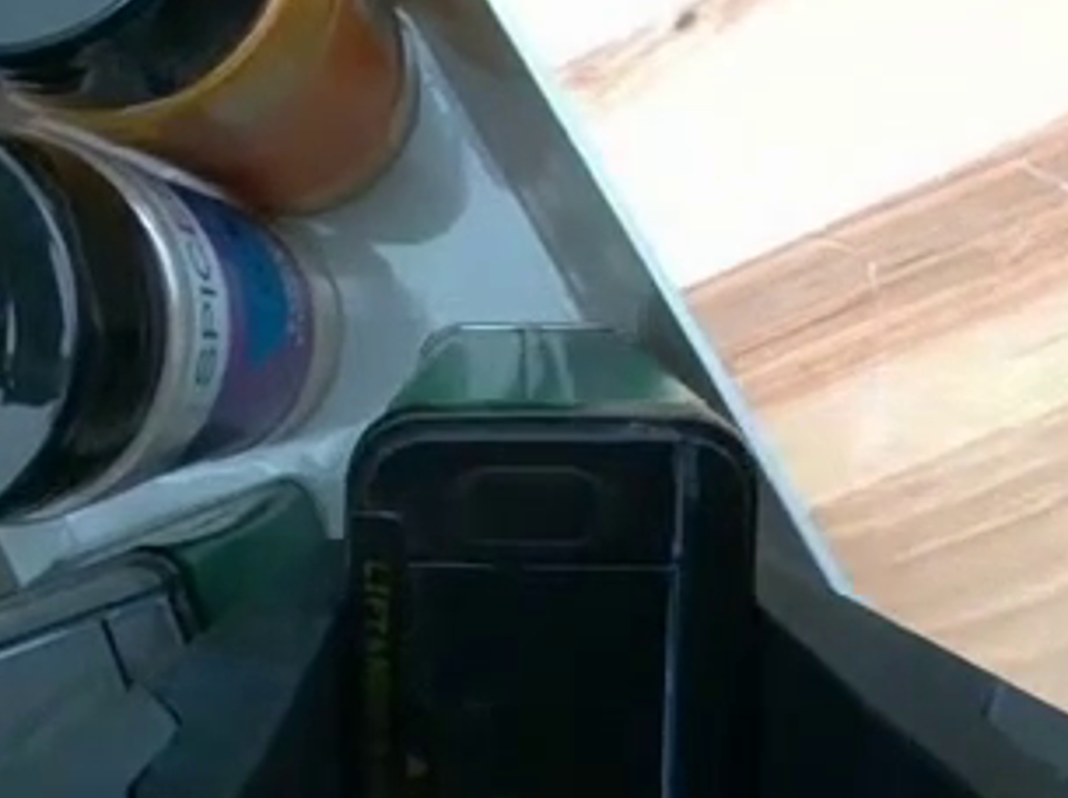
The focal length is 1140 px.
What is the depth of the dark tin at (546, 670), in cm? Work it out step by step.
Physical size ≈ 2.9 cm
Edges: (358, 670), (744, 670)
Size in the image = 744 - 358 = 386 px
Distance from the camera = focal length * physical size / size in the image = 1140 * 2.9 / 386 = 8.6 cm
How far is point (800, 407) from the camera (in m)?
0.208
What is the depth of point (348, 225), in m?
0.216
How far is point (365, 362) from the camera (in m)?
0.216
